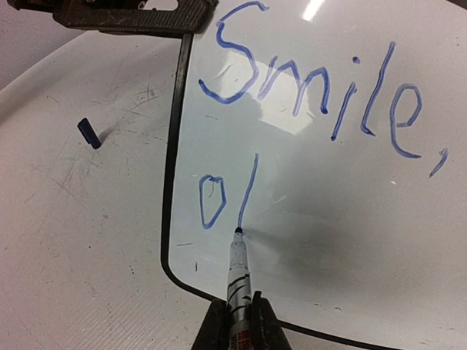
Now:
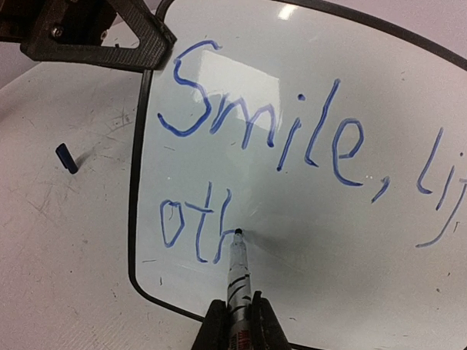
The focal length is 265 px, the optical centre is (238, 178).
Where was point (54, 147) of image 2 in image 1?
[76, 122]
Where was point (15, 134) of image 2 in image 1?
[39, 113]
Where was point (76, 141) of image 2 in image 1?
[100, 117]
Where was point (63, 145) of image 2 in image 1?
[85, 119]
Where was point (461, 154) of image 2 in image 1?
out of view
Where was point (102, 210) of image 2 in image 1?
[124, 185]
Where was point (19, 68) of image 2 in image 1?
[44, 51]
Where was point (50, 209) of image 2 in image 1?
[71, 185]
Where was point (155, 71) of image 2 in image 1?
moved
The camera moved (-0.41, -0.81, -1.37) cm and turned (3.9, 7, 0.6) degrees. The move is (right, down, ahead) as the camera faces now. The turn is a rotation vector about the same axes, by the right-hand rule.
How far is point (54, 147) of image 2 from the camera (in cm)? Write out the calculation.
Match in image 1: (76, 122)
Lens distortion: too large to triangulate
Depth: about 28.8 cm
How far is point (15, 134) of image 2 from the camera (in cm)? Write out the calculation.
Match in image 1: (39, 113)
Lens distortion: too large to triangulate
Depth: about 29.8 cm
